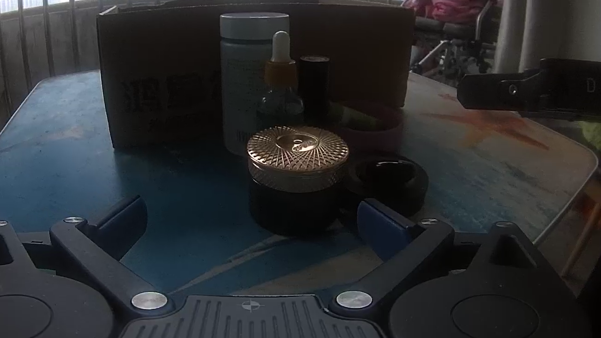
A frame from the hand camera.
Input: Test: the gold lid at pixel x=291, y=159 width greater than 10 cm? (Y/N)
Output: N
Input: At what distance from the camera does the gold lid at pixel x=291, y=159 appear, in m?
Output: about 0.179 m
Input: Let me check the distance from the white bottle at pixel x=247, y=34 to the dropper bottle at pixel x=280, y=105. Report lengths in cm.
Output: about 5.3 cm
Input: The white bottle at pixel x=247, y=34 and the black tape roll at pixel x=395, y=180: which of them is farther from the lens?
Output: the white bottle
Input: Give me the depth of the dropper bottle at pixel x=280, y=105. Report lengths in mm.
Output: about 230 mm
